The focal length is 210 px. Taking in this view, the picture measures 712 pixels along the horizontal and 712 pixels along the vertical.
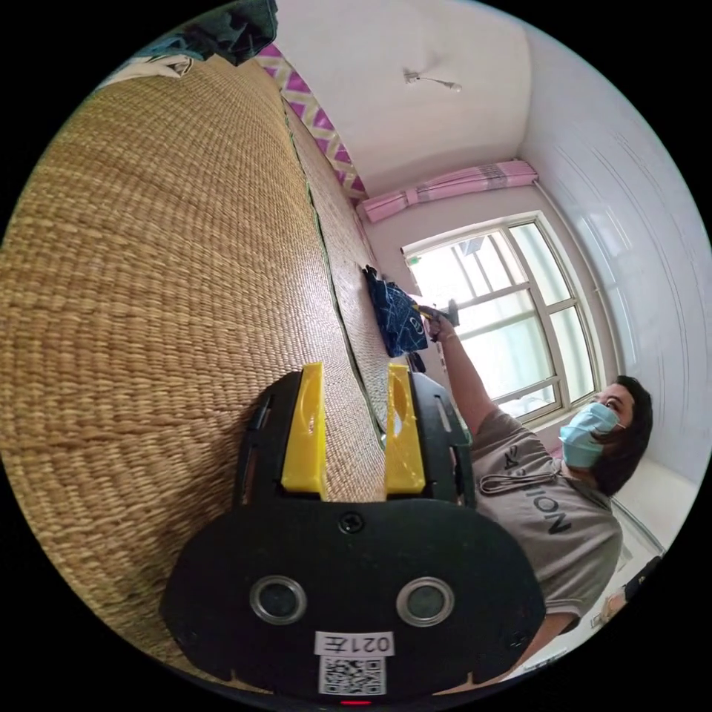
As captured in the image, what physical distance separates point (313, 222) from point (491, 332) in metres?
2.743

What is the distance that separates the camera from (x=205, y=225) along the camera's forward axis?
139 mm

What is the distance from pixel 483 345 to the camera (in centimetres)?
251.3

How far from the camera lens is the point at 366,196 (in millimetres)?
2566

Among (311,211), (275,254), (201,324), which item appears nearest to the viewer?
(201,324)

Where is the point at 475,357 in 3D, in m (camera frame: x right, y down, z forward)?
(1.515, -0.083, 2.521)

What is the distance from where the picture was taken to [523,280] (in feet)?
7.477

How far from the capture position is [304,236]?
1.231 feet

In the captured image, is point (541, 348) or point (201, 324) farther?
point (541, 348)

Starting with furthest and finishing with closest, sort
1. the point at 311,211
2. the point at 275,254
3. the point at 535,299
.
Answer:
the point at 535,299 > the point at 311,211 > the point at 275,254

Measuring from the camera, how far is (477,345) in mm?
2538

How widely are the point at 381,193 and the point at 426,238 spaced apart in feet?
3.357

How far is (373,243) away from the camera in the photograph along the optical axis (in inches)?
105.00

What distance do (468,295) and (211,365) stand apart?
3034mm

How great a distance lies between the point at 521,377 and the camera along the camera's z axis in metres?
2.346

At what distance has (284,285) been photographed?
0.256 meters

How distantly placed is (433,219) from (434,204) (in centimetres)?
26.5

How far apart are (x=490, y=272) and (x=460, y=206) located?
1.048m

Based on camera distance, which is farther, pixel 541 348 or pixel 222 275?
pixel 541 348

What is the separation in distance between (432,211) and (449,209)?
0.241 metres

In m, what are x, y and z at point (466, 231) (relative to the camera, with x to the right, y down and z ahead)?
(1.498, -1.874, 2.415)

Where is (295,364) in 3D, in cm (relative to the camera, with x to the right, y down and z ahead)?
(-7.5, 0.1, 23.2)
